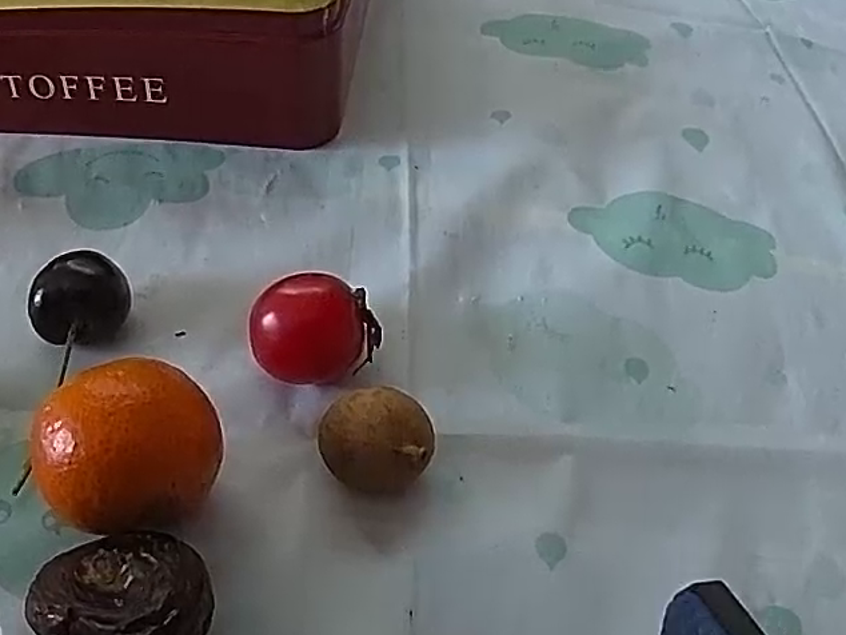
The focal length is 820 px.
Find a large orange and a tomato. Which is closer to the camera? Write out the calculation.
Large orange: at (132, 440), depth ≈ 15.8 cm
Tomato: at (310, 326), depth ≈ 19.6 cm
Compare the depths: 15.8 < 19.6
Closer: large orange
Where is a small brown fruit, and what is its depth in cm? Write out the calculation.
Pixel: (376, 435)
Endpoints: (316, 440), (434, 440)
Span in the image = 434 - 316 = 118 px
Actual span ≈ 2.6 cm
Distance from the camera = focal length × actual span / span in the image = 820 × 2.6 / 118 = 18.1 cm
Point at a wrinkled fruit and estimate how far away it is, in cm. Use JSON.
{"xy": [118, 608], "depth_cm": 14.8}
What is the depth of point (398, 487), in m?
0.185
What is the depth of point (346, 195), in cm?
25.5
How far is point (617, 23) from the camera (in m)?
0.336
